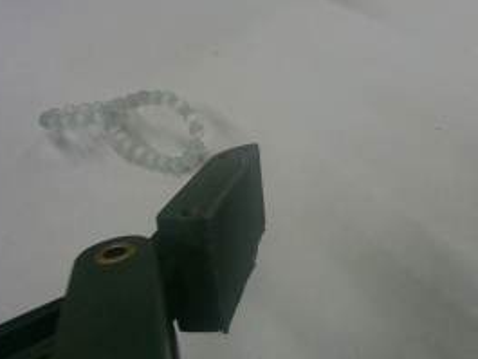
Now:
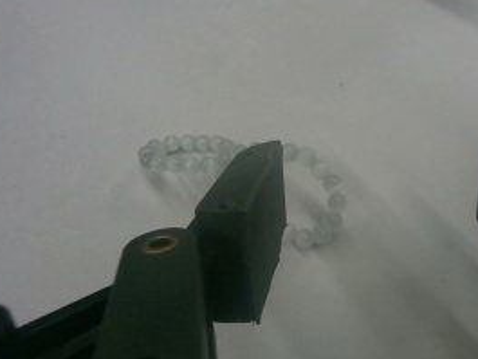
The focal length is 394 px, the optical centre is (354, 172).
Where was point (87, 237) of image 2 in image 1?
[0, 189]
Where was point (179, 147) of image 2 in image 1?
[77, 112]
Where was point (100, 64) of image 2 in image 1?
[6, 58]
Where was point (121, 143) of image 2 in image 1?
[28, 117]
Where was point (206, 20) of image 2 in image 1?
[103, 16]
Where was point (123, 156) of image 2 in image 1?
[30, 126]
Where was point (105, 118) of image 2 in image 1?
[13, 100]
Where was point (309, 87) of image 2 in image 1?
[189, 58]
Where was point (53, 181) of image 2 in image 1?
out of view
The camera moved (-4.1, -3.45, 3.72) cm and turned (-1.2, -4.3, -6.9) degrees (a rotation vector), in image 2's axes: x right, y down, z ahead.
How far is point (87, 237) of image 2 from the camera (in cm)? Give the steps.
Same point in image 1: (0, 189)
Lens distortion: small
Without the rotation = (0, 189) rotated by (1.2, 4.3, 6.9) degrees = (51, 142)
Shift in y = 142 - 237 = -95 px
Pixels from centre = 142 - 172 = -30 px
Depth = (focal length * move down - pixels from centre * move ahead) / shift = (394 * (-3.45) - (-30) * 3.72) / (-95) = (-1359.3 - (-111.6)) / (-95) = -1247.7 / (-95) = 13.1 cm
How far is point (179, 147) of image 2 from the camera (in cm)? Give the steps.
Same point in image 1: (77, 112)
Lens distortion: small
Without the rotation = (77, 112) rotated by (1.2, 4.3, 6.9) degrees = (127, 77)
Shift in y = 77 - 147 = -70 px
Pixels from centre = 77 - 172 = -95 px
Depth = (focal length * move down - pixels from centre * move ahead) / shift = (394 * (-3.45) - (-95) * 3.72) / (-70) = (-1359.3 - (-353.4)) / (-70) = -1005.9 / (-70) = 14.4 cm
